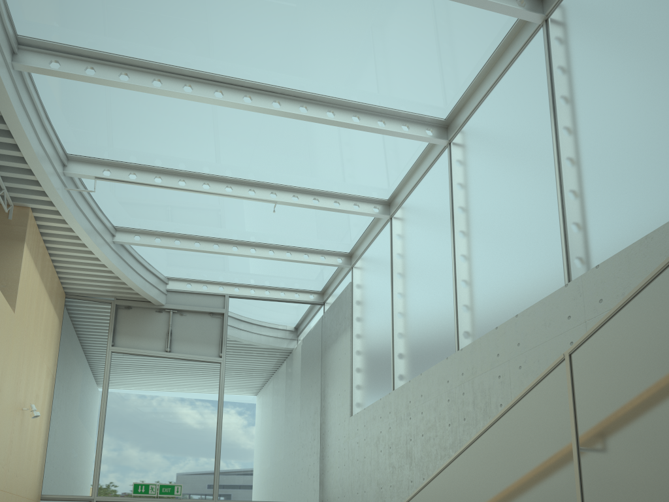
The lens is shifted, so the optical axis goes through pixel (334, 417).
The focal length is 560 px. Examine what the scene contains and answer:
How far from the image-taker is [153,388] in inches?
390

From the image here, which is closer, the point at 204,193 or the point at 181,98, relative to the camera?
the point at 181,98

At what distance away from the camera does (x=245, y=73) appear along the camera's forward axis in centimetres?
560

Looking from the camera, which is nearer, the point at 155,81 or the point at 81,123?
the point at 155,81

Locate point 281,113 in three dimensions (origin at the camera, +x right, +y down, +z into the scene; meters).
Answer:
(-0.56, -3.21, 5.87)

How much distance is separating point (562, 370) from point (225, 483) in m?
8.51

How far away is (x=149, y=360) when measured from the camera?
9.98 meters

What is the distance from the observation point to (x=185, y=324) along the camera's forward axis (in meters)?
10.4

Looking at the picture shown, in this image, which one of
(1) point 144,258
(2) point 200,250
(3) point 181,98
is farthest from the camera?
(1) point 144,258

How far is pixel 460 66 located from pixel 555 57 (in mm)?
1218

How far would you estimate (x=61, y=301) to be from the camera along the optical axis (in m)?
9.44

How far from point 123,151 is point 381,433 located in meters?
4.81

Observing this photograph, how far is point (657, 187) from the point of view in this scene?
360 cm

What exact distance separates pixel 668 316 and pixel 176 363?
9.36 m

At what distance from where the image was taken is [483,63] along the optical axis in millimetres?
5618

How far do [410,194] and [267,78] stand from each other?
251 centimetres

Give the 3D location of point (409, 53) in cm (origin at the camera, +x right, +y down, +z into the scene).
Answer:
(74, -357, 545)

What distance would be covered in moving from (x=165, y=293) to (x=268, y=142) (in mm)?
4410

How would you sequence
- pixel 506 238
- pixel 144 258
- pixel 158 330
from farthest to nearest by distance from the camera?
pixel 158 330, pixel 144 258, pixel 506 238

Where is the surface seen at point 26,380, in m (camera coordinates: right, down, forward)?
(-4.14, -0.50, 7.46)

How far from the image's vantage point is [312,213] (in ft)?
27.2

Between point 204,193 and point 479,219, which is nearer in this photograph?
point 479,219

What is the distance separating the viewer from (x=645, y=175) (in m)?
3.70
